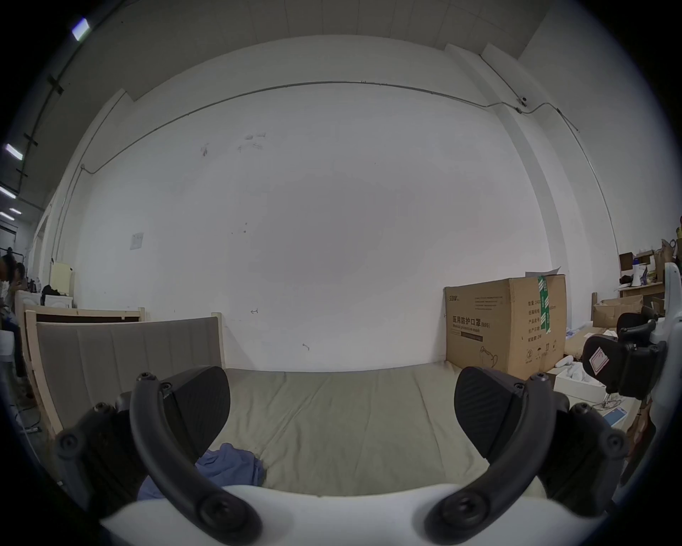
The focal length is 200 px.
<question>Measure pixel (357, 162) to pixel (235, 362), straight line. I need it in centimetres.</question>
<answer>That's roughly 168.4 cm.</answer>
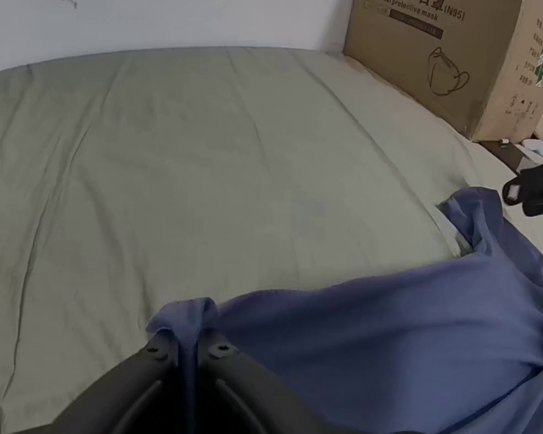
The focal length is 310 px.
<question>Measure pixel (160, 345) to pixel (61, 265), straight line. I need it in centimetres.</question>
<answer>That's roughly 21.9 cm.</answer>
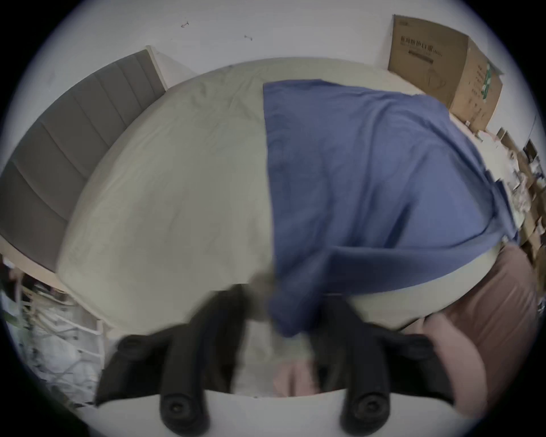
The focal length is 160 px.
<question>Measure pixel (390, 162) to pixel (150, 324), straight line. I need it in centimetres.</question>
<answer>That's roughly 32.1 cm.</answer>
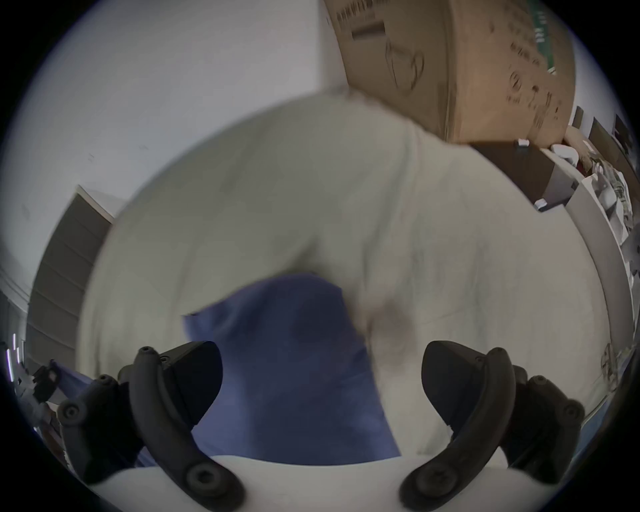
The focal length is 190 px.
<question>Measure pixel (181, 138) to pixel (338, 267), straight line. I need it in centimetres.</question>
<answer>That's roughly 88.5 cm.</answer>
